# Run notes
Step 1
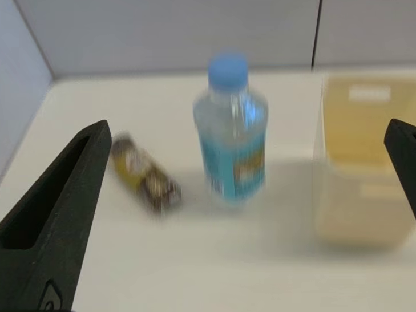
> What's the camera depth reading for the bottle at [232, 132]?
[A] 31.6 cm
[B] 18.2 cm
[A]
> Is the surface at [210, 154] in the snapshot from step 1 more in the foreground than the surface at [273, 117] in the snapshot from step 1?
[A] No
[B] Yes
[B]
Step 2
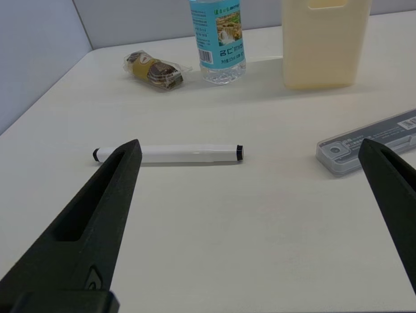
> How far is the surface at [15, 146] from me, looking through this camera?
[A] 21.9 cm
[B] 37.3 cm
[B]
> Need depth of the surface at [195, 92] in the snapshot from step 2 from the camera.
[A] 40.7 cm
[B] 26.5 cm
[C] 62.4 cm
[A]
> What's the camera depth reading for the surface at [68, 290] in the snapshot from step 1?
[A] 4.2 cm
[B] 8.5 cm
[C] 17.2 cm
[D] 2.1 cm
[B]
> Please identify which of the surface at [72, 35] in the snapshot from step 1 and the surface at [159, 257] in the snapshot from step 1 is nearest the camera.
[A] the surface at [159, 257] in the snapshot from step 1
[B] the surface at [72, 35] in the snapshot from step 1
[A]
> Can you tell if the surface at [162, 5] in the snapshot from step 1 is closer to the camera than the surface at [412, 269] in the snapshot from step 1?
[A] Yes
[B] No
[B]
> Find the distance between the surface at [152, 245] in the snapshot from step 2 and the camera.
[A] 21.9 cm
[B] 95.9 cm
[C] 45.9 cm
[A]
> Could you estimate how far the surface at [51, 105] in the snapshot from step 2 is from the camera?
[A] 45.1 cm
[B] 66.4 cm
[A]
